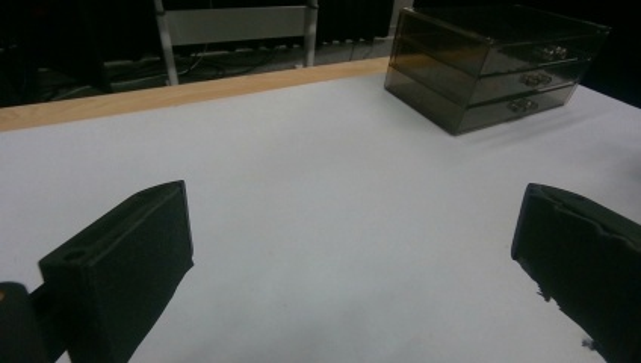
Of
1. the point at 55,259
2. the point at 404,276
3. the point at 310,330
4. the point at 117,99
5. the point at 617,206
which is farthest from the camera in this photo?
the point at 117,99

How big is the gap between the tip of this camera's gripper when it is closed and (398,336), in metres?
0.118

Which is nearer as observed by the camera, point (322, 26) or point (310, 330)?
point (310, 330)

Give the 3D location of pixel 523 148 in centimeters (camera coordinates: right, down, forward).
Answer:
(22.8, -3.7, 36.6)

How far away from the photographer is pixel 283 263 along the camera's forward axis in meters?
0.222

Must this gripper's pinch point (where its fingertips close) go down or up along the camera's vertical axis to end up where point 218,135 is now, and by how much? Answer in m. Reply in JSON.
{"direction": "up", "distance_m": 0.055}

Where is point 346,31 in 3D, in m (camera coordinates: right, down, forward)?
(0.189, -1.089, 2.360)

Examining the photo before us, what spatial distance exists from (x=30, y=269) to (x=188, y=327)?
0.364ft

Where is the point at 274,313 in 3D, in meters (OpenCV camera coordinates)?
(-0.028, 0.078, 0.195)

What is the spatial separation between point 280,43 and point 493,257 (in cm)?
217.1

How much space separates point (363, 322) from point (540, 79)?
1.209 ft

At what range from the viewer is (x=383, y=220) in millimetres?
262

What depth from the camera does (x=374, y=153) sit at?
332 millimetres

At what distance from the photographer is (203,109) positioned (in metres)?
0.371

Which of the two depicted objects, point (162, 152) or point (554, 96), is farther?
point (554, 96)

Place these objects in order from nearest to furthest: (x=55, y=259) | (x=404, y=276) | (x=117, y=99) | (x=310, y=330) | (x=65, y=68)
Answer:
(x=55, y=259), (x=310, y=330), (x=404, y=276), (x=117, y=99), (x=65, y=68)

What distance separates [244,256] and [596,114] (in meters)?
0.512

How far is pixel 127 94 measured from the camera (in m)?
0.419

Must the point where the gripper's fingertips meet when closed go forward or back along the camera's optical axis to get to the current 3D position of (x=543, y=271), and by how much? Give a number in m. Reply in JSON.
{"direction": "back", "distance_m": 0.035}

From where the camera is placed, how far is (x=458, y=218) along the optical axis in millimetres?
271

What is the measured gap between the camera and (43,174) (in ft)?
0.880

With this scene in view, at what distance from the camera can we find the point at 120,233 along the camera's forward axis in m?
0.063

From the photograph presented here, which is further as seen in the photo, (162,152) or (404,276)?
(162,152)

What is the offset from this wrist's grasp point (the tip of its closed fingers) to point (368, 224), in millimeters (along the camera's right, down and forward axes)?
(27, 26, 143)

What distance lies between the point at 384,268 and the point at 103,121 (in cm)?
31.2

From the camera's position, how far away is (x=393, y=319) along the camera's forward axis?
19.8cm

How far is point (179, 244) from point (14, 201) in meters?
0.253
